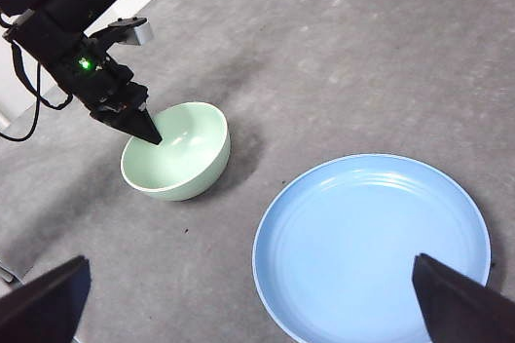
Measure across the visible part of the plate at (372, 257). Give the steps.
Actual span ≈ 19.8 cm
Edge pixels: (294, 339), (441, 171)
Span in the image = sqrt((441 - 294)^2 + (339 - 171)^2) = 223 px
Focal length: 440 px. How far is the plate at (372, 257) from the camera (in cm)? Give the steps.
Distance from the camera = focal length * actual span / span in the image = 440 * 19.8 / 223 = 39.1 cm
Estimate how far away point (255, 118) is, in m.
0.571
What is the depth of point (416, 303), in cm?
35.8
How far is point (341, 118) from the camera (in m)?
0.519
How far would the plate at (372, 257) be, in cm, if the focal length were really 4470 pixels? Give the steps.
Distance from the camera = focal length * actual span / span in the image = 4470 * 19.8 / 223 = 396.9 cm
